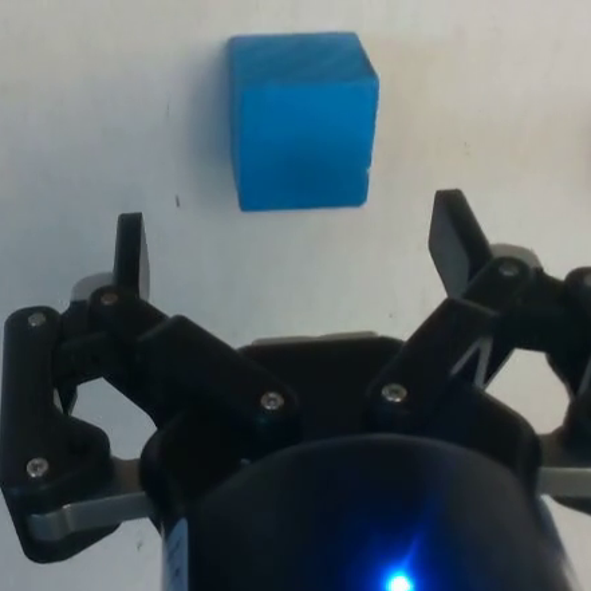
(1) Need depth of the blue cube at (302, 121) from the camera.
A: 55.3 cm
B: 28.3 cm
Solution: B
(2) Tell me how wide the blue cube at (302, 121) is.
A: 3.4 cm
B: 7.4 cm
C: 2.3 cm
D: 5.0 cm
Solution: D
